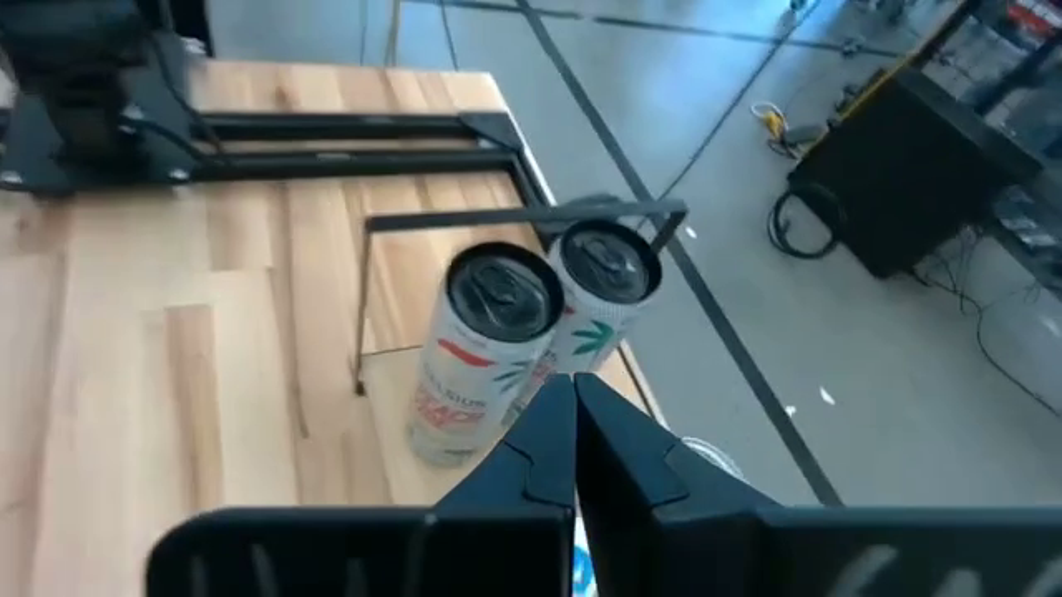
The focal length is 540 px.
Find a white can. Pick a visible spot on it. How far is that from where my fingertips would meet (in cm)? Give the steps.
Where the fingertips would meet: at (577, 393), depth ≈ 10.9 cm
White can: at (500, 304), depth ≈ 23.4 cm
Ahead = object depth - fingertip depth = 23.4 - 10.9 = 12.5 cm
Right of the fingertips ≈ -2.1 cm
Down from the fingertips ≈ -1.7 cm
Total distance = √(ahead² + right² + down²) = √(12.5² + (-2.1)² + (-1.7)²) = 12.8 cm
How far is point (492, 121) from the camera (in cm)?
60.5
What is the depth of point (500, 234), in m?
0.537
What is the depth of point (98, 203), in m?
0.433
